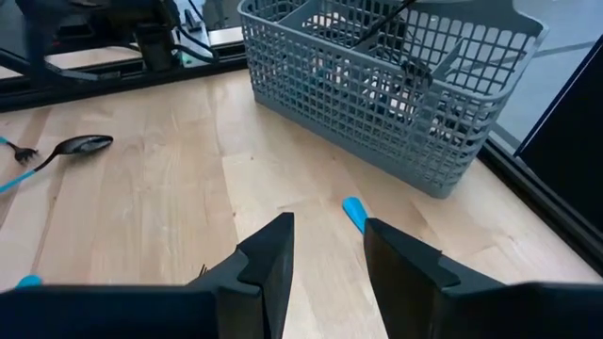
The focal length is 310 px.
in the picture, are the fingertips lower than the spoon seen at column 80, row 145 yes
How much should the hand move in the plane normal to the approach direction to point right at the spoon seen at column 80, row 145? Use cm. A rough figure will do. left: 29 centimeters, down: 5 centimeters
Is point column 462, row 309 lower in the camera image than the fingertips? yes
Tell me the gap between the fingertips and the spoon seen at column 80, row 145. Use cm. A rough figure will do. 40 centimeters
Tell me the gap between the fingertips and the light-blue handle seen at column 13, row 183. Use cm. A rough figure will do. 42 centimeters
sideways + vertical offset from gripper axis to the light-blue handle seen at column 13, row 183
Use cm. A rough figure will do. left: 35 centimeters, down: 8 centimeters
